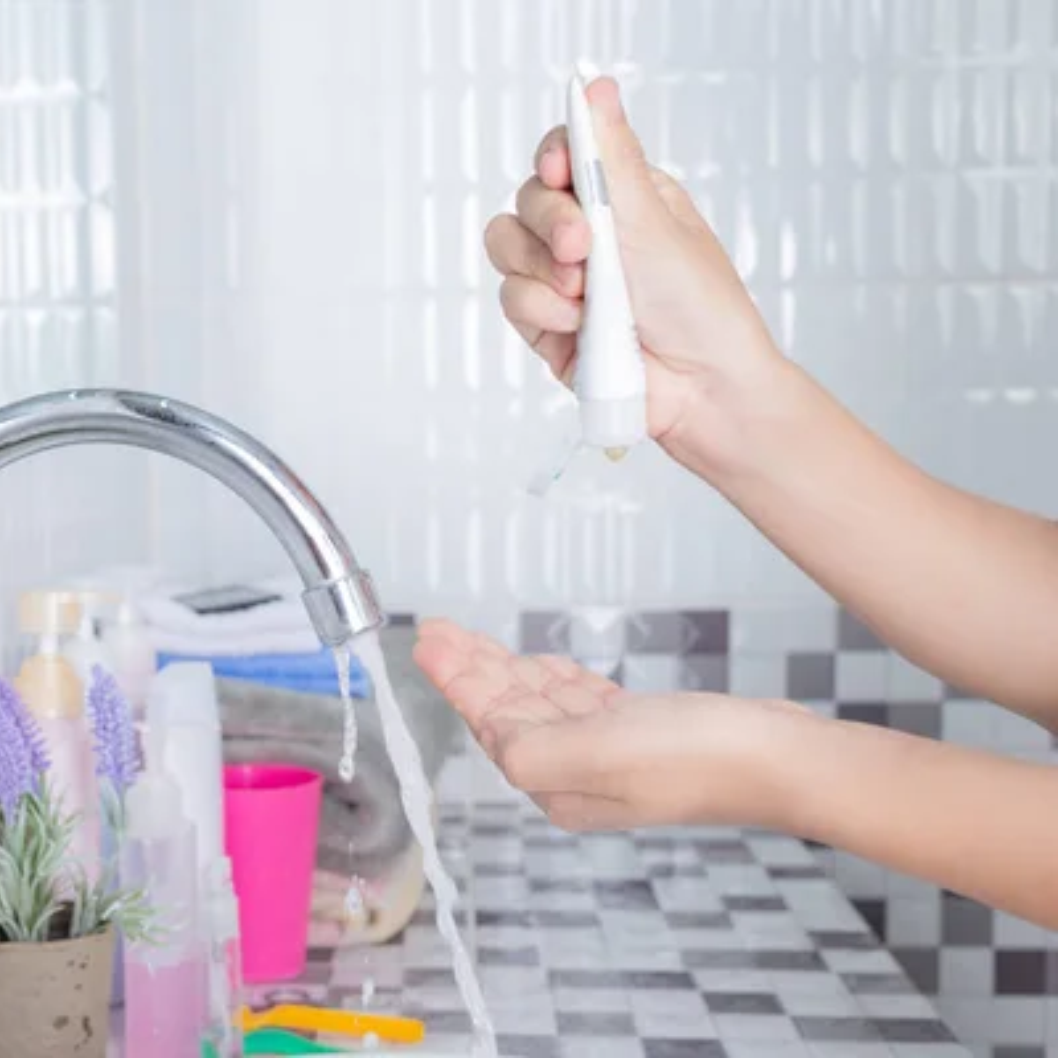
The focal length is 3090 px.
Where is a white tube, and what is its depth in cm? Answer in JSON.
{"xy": [604, 300], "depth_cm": 114.5}
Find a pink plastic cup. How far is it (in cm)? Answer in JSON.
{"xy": [273, 863], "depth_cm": 156.5}
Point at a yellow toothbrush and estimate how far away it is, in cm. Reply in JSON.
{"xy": [334, 1022], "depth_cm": 146.0}
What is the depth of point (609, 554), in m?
1.983
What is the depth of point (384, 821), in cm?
164.5
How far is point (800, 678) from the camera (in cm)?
197.7
